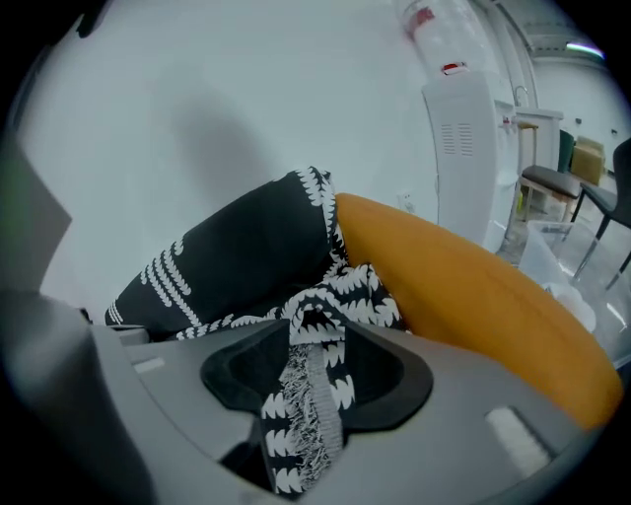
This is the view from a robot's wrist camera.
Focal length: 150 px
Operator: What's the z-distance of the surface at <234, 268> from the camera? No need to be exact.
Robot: 16 inches.
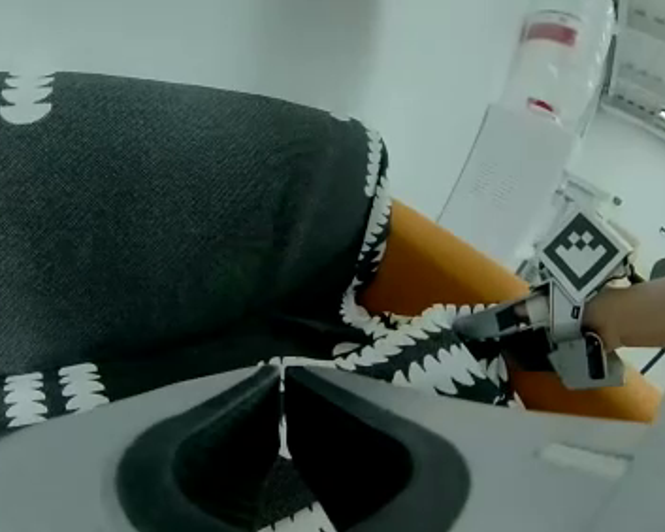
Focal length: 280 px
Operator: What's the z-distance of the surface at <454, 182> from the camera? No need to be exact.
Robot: 36 inches.
